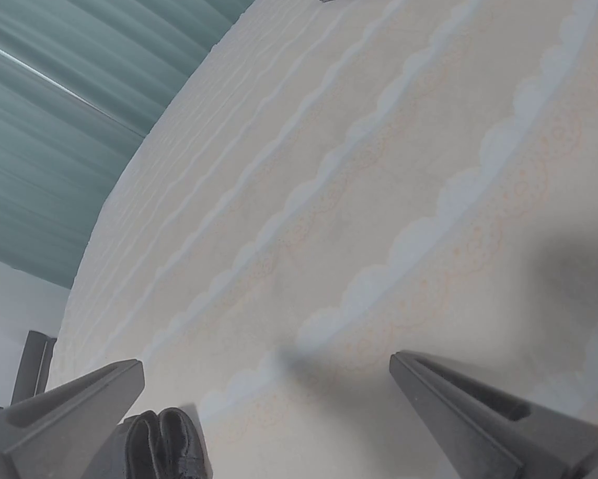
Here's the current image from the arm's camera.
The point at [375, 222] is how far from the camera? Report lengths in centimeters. 12.5 centimeters.
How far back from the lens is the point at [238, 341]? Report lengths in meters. 0.151 meters.
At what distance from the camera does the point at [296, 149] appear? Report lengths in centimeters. 19.1 centimeters.
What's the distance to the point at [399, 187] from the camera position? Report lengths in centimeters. 12.4 centimeters.
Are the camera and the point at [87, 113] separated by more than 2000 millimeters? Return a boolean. False
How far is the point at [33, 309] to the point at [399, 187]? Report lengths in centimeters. 261.7 centimeters.
